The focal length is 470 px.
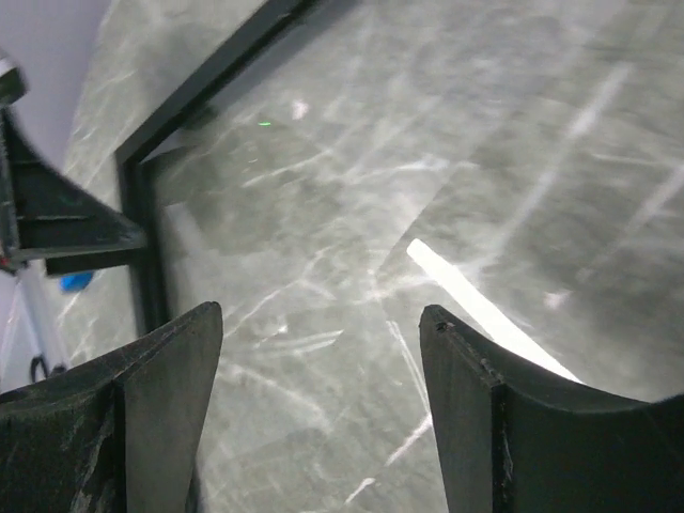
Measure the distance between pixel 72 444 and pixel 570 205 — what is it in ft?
0.586

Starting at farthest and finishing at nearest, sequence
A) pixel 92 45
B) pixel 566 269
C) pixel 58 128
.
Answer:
1. pixel 58 128
2. pixel 92 45
3. pixel 566 269

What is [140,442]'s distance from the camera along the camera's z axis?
8.8 centimetres

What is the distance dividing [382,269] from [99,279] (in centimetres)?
37.0

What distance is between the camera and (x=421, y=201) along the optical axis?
0.740ft

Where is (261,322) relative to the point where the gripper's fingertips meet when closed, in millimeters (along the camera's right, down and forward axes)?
(-47, 26, 159)

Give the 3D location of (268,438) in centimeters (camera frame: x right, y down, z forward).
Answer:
(-4.8, 12.0, 30.6)

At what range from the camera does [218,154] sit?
0.338 m

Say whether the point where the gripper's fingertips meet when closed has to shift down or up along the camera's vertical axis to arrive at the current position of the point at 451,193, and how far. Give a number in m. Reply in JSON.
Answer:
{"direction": "up", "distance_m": 0.047}

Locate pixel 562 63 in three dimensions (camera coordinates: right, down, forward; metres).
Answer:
(0.087, -0.076, 0.182)

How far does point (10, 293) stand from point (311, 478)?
63.9 cm

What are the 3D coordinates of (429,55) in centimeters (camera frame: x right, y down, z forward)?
(4.2, -9.6, 22.1)

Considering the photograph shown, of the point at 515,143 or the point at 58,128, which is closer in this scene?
the point at 515,143

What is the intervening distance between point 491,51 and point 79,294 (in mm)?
506

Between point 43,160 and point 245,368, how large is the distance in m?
0.196

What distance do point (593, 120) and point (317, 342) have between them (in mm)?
179

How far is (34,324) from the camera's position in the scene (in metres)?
0.630

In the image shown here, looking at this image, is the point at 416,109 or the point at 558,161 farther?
the point at 416,109

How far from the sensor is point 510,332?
198 millimetres

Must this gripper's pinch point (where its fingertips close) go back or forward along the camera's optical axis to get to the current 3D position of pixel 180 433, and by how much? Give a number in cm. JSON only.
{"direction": "back", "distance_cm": 3.9}

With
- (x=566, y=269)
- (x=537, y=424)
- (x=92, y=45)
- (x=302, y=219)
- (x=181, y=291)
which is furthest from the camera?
(x=92, y=45)

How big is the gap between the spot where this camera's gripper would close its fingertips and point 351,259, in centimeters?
10.8

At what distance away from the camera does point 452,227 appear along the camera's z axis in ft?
0.704

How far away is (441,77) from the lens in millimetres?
217

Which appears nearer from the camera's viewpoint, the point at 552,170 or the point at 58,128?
the point at 552,170

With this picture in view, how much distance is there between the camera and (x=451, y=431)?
107 mm

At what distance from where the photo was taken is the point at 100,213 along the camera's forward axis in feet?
1.056
